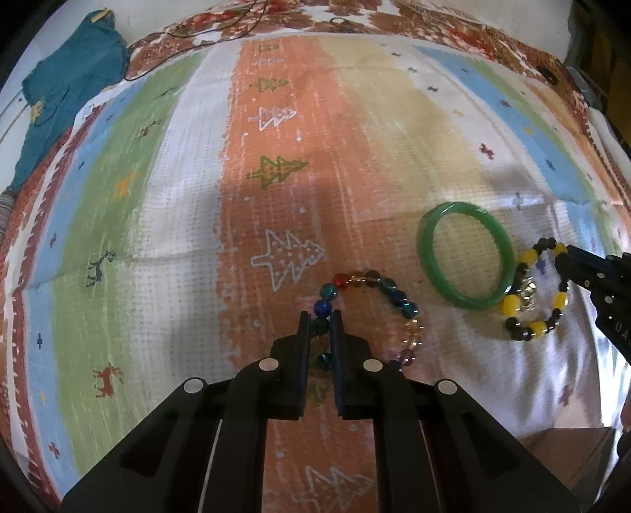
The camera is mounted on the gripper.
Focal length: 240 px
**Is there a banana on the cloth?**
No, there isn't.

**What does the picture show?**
A black gripper reaches over a striped, patterned cloth with a green ring and two beaded bracelets on it.

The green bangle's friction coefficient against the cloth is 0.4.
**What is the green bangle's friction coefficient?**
0.4

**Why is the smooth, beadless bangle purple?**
The smooth bangle is green, not purple.

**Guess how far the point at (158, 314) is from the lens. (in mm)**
117 mm

